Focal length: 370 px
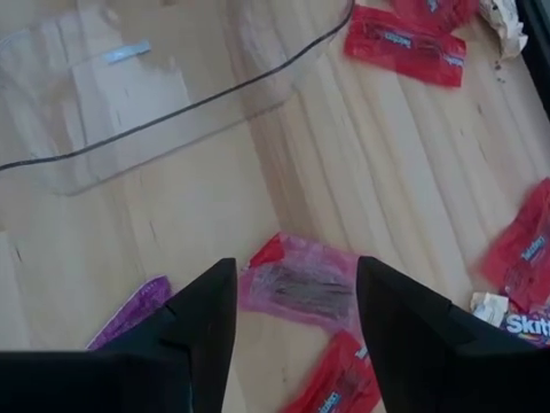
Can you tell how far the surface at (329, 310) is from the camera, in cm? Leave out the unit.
29.6

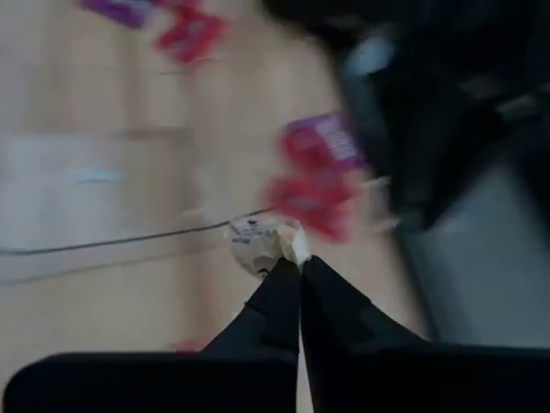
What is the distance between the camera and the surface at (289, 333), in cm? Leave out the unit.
6.4

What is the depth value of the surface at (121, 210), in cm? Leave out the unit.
36.3

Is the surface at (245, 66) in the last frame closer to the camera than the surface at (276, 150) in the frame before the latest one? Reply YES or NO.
NO

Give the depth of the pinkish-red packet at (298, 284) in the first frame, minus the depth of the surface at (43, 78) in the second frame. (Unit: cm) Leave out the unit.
-9.4

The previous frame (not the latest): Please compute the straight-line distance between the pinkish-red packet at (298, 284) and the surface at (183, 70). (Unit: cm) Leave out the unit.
20.1

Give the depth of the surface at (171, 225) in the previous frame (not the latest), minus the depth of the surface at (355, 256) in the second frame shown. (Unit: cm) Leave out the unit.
-17.2

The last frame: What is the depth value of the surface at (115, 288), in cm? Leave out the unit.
33.0

